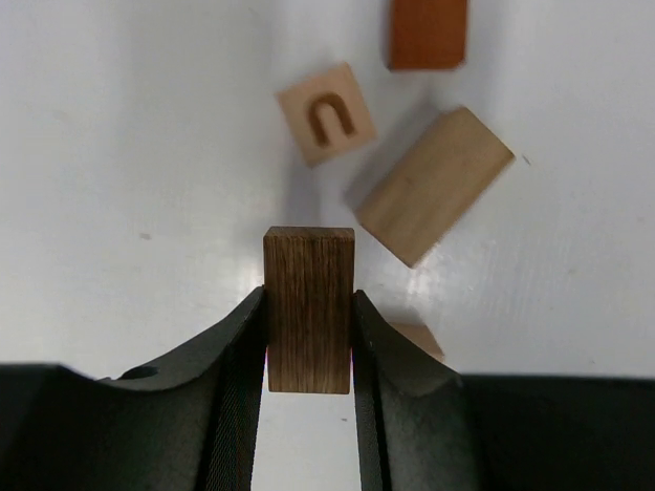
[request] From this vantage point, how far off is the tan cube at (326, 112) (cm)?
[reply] around 15.3 centimetres
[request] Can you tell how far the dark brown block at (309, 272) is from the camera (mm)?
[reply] around 134 millimetres
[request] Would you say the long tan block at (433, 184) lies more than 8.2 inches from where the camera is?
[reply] no
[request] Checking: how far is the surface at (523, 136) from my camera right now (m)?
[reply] around 0.183 metres
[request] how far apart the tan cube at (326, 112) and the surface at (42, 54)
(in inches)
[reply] around 5.1 inches
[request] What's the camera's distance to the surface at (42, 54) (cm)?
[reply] around 17.7 centimetres
